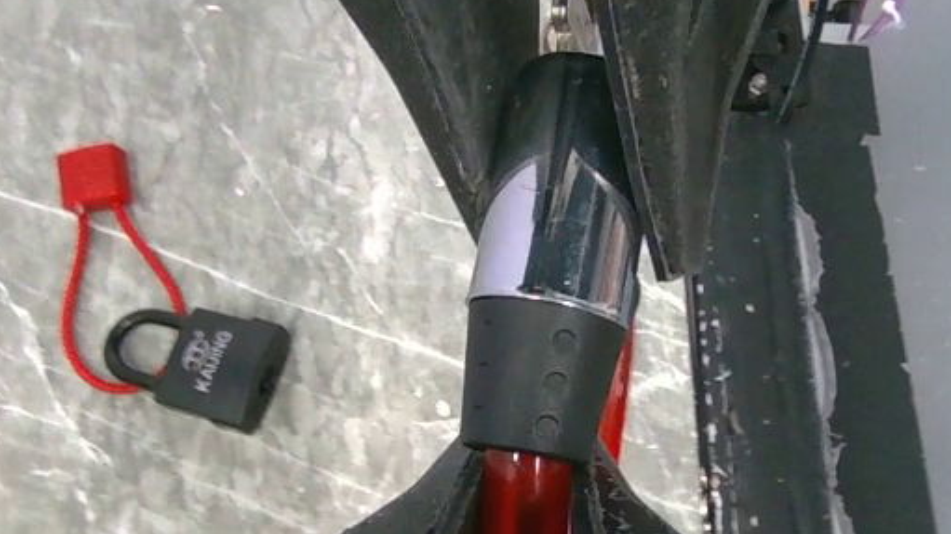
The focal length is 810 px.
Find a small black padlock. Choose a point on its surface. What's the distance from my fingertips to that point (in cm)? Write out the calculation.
Where the fingertips would meet: pixel (534, 445), depth ~ 14.9 cm
Small black padlock: pixel (216, 382), depth ~ 39.3 cm
Ahead = object depth - fingertip depth = 39.3 - 14.9 = 24.4 cm
Right of the fingertips ~ -16.6 cm
Down from the fingertips ~ -0.2 cm
Total distance = sqrt(ahead**2 + right**2 + down**2) = sqrt(24.4**2 + (-16.6)**2 + (-0.2)**2) = 29.5 cm
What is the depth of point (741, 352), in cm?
44.6
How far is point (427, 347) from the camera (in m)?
0.434
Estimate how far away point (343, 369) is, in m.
0.427
